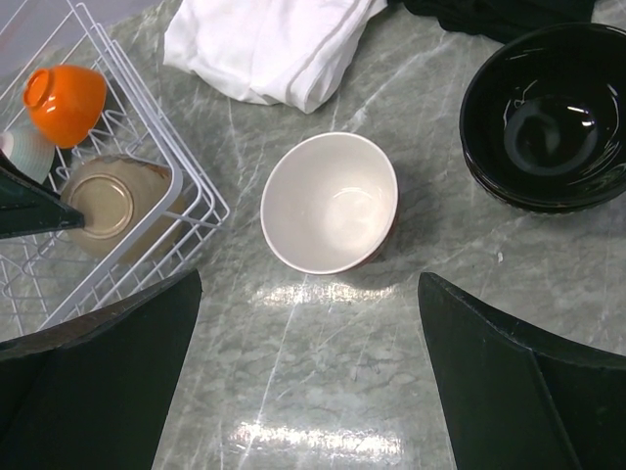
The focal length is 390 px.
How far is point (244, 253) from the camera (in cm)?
39.7
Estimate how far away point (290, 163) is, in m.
0.328
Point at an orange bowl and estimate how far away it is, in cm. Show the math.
Position in the image: (64, 97)
Edges: (50, 140), (75, 65)
Size in pixels = sqrt((75 - 50)^2 + (140 - 65)^2) = 79 px
Real size ≈ 10.4 cm
Depth = focal length * real size / size in pixels = 390 * 10.4 / 79 = 51.3 cm
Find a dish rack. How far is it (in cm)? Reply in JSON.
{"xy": [51, 283], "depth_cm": 51.2}
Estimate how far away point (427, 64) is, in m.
0.362
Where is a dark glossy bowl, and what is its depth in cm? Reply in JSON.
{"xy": [542, 110], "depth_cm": 26.5}
